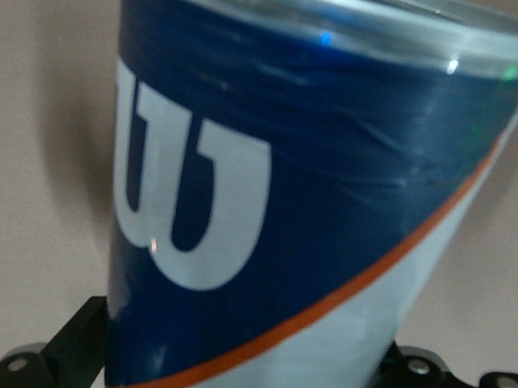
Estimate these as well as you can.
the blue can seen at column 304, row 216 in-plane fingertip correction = 24mm to the right / 53mm up
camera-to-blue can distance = 112mm
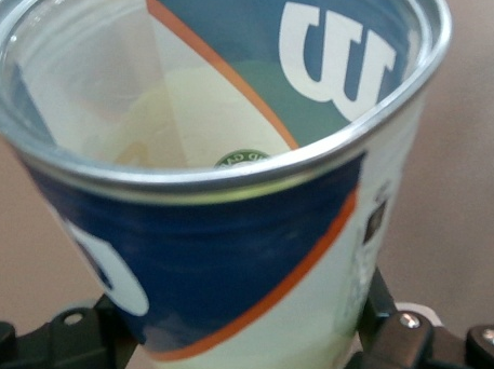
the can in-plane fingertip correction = 6mm to the right / 55mm up
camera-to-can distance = 69mm
